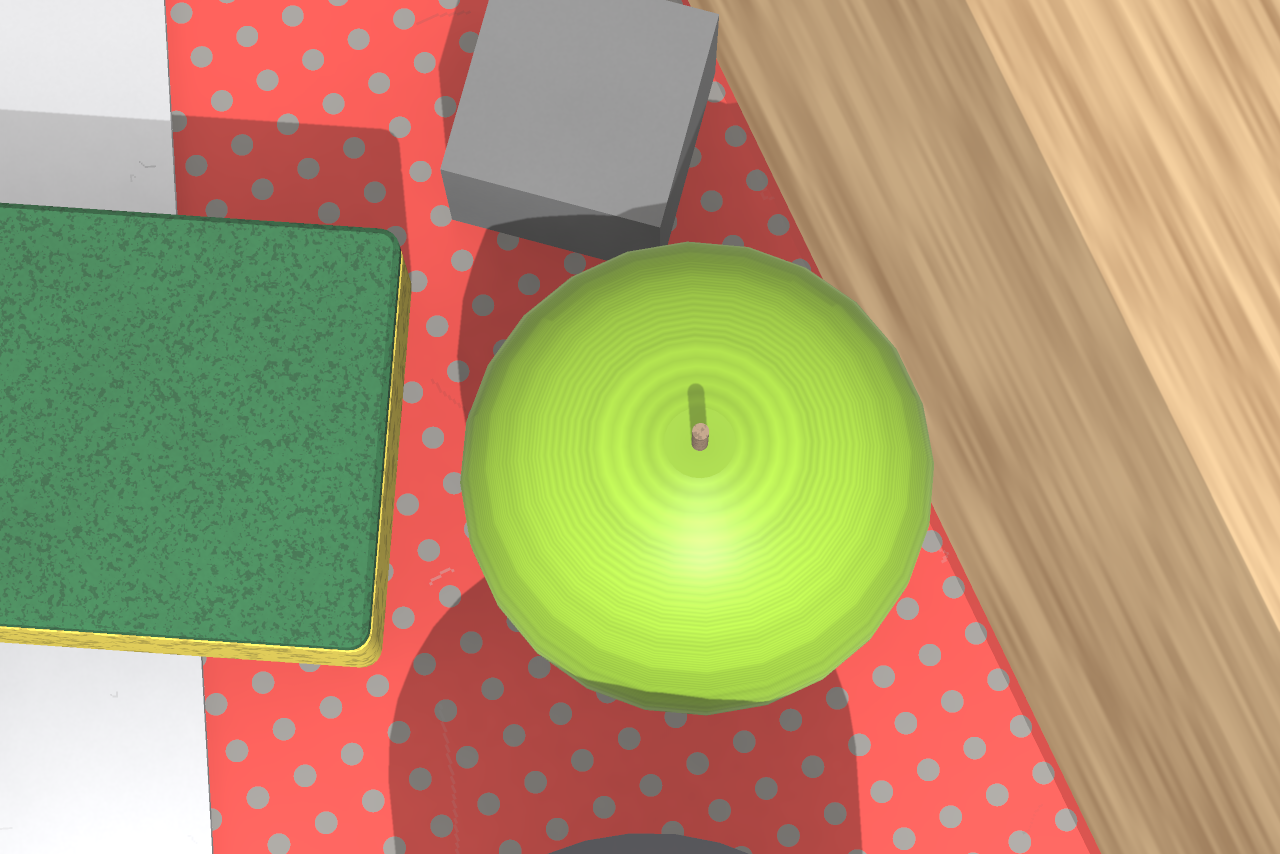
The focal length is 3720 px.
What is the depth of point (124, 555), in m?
0.58
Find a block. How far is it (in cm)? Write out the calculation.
Pixel: (581, 121)
Endpoints: (465, 84), (694, 146)
Size in pixels = √((694 − 465)² + (146 − 84)²) = 237 px
True size ≈ 4.0 cm
Distance = focal length × true size ÷ size in pixels = 3720 × 4.0 ÷ 237 = 62.8 cm
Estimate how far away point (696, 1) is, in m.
1.34
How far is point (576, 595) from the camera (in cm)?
56.2
